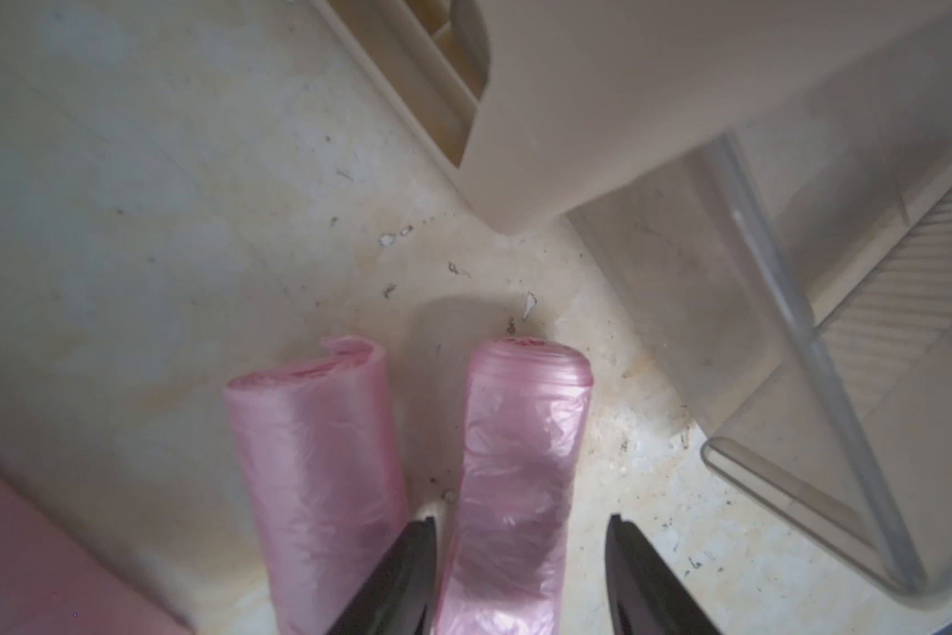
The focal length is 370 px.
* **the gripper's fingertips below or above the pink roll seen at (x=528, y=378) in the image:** below
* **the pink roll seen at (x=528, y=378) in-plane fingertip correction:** right: 0.5 cm and up: 3.3 cm
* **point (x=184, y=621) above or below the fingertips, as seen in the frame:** below
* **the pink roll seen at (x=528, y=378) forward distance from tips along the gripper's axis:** 1.6 cm
